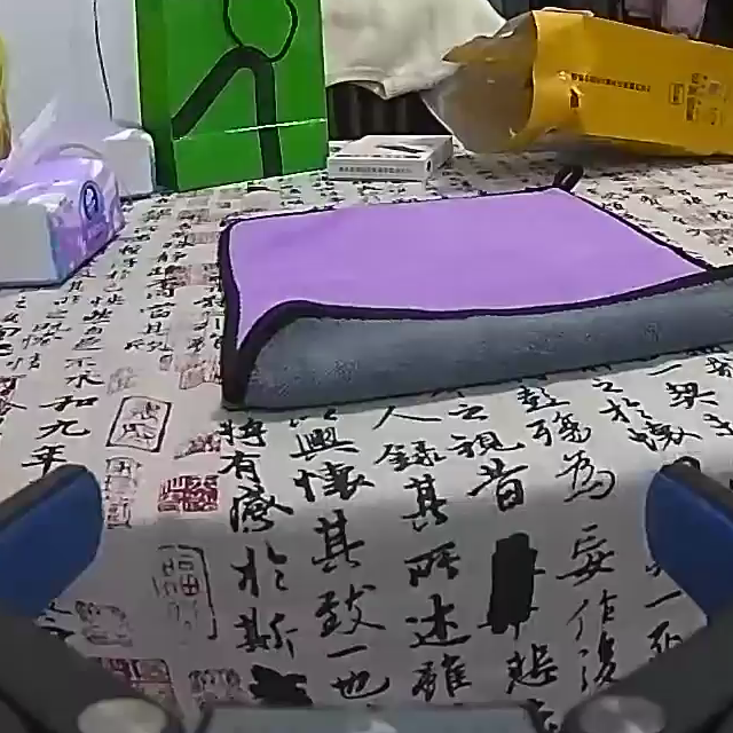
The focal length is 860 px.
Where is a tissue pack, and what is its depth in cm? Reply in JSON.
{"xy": [33, 219], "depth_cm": 51.3}
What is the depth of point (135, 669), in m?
0.290
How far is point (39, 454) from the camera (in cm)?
32.4
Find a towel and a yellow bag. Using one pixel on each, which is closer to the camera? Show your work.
Towel: pixel (389, 17), depth ~ 169.4 cm
Yellow bag: pixel (561, 75), depth ~ 72.8 cm
Depths: 72.8 < 169.4
Answer: yellow bag
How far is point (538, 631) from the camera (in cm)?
30.1
